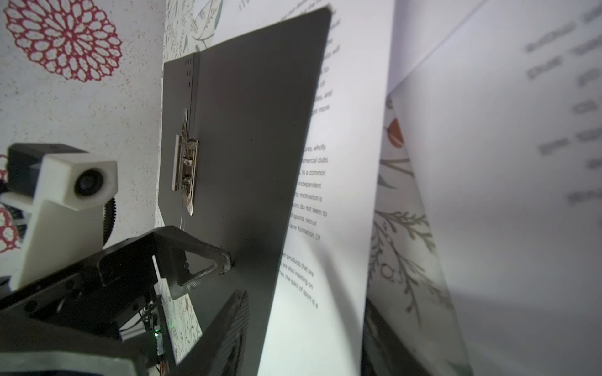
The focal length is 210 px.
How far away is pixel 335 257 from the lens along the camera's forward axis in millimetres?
106

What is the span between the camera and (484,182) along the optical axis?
2.50 inches

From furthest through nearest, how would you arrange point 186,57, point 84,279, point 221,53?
point 186,57 → point 221,53 → point 84,279

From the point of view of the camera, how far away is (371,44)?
0.091 meters

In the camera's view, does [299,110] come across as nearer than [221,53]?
Yes

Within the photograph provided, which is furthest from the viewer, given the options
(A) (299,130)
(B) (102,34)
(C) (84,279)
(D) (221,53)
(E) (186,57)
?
(B) (102,34)

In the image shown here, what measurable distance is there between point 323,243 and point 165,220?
0.457 metres

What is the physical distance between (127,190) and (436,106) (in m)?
0.738

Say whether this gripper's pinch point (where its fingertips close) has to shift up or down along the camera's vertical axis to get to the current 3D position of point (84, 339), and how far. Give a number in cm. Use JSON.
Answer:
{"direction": "down", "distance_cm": 1.9}

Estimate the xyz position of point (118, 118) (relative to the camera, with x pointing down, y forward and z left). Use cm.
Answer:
(-15.4, 53.2, 46.1)

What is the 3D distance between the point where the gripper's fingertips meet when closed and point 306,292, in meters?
0.029

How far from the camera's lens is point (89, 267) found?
0.153 meters

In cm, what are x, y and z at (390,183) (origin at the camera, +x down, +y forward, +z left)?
(0.0, 8.5, -3.7)

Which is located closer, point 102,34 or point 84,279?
point 84,279

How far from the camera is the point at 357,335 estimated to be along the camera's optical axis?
0.219ft

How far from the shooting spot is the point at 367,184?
93 mm

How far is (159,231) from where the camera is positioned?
20.5 cm

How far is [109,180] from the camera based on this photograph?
157 mm

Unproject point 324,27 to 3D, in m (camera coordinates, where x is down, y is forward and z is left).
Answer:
(-0.077, 0.111, -0.013)

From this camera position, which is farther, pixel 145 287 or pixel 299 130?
pixel 145 287

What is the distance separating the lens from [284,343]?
0.448 ft

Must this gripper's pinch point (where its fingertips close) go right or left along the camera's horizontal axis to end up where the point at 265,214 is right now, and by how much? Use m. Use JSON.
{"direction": "left", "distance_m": 0.024}

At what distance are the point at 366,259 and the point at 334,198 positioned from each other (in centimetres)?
3.0

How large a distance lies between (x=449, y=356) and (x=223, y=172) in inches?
7.91

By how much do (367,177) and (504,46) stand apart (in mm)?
56

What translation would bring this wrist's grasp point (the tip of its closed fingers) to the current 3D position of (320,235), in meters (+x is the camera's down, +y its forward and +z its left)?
(-0.024, 0.020, -0.013)

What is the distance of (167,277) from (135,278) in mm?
27
